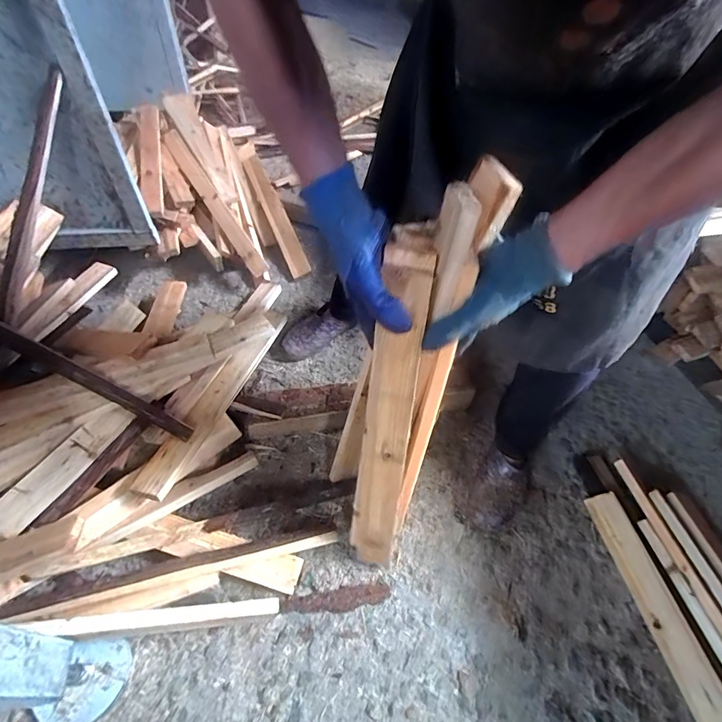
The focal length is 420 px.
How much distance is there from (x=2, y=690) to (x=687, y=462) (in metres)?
1.084

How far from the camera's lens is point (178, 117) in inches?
46.70

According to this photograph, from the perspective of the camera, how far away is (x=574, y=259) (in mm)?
359

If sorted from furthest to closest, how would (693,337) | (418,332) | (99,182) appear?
(99,182) → (693,337) → (418,332)

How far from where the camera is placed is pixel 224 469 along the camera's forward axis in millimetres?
681

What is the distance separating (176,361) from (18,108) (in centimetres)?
50.7

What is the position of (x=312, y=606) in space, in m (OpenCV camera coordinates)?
(-0.073, 0.368, 0.623)

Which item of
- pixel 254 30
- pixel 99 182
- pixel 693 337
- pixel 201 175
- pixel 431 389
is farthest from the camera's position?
pixel 201 175

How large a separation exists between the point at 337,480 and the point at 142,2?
144.8 cm

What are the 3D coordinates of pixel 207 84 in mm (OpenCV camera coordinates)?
(-637, -1140, 1720)

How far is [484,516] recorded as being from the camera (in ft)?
2.333

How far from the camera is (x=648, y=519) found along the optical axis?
0.704 m

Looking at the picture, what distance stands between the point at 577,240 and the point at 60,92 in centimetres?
82.3

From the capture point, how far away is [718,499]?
0.783 meters

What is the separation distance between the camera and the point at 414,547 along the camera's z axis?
2.273 feet

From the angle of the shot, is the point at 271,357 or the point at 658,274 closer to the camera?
the point at 658,274

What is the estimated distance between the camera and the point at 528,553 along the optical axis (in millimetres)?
705

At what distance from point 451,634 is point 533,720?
5.45 inches

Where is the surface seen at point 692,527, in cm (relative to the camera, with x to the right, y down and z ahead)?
(55.8, 28.0, 70.1)

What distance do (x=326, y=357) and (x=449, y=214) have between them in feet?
1.944

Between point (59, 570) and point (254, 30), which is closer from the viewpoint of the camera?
point (254, 30)

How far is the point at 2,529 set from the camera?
546 millimetres

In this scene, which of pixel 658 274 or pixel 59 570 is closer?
pixel 658 274
